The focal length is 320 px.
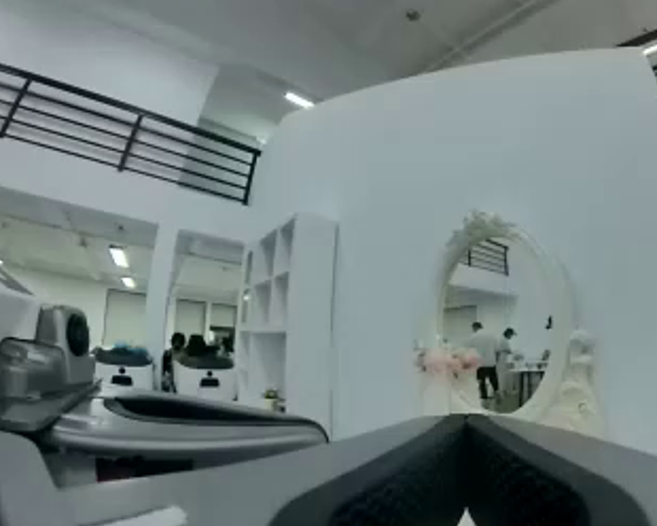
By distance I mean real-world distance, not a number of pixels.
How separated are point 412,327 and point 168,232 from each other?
3.50m

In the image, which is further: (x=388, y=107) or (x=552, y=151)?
(x=388, y=107)

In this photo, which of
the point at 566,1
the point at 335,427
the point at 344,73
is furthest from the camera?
the point at 344,73

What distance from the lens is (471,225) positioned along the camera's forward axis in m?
0.98

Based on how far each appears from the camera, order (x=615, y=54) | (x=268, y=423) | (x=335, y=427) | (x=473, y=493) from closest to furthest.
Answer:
(x=473, y=493), (x=268, y=423), (x=615, y=54), (x=335, y=427)

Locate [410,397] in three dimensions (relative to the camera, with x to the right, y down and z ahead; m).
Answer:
(0.297, 0.546, 1.221)

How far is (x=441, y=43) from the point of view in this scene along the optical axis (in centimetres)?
432.1

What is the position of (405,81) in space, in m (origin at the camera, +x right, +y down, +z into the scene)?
(0.383, -1.069, 1.712)

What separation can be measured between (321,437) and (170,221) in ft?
14.06

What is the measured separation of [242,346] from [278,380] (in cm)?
71.4

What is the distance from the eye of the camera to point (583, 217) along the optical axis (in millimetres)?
679

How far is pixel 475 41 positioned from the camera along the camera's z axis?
158.53 inches

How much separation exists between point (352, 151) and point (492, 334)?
1.52m

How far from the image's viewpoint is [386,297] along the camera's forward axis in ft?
4.79

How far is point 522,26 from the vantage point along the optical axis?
3.49 m

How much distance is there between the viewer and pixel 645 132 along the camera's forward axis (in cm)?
53.4

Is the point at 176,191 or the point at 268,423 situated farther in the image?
the point at 176,191

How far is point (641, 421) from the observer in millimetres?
464

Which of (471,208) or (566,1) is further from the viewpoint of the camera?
(566,1)

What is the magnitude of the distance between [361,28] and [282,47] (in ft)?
4.08

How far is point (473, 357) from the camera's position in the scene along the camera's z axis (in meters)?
1.01

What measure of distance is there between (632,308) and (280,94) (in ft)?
18.93

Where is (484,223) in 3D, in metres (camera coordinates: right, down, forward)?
(0.489, -0.129, 0.941)
